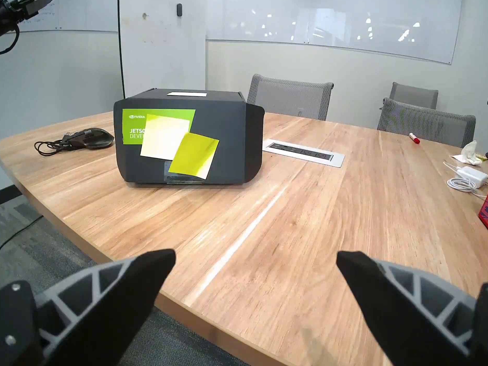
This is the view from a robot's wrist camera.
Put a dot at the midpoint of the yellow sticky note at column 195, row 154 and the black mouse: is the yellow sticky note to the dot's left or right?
right

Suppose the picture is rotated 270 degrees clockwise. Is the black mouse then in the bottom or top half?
bottom

